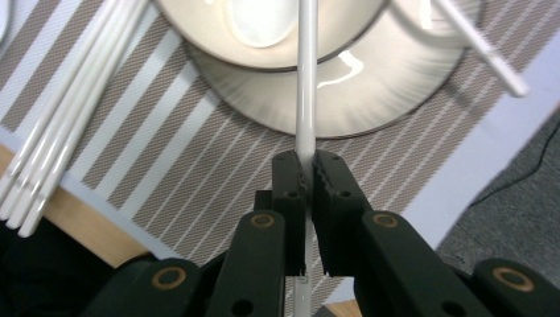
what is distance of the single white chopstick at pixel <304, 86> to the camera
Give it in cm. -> Roughly 10.6 cm.
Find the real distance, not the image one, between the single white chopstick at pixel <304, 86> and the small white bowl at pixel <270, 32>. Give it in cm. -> ~10.3 cm
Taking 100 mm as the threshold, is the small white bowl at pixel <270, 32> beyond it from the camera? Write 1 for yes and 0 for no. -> 1
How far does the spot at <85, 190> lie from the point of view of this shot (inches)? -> 8.1 in.
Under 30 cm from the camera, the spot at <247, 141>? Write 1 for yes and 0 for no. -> 1
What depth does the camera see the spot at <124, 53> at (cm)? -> 19.3 cm.
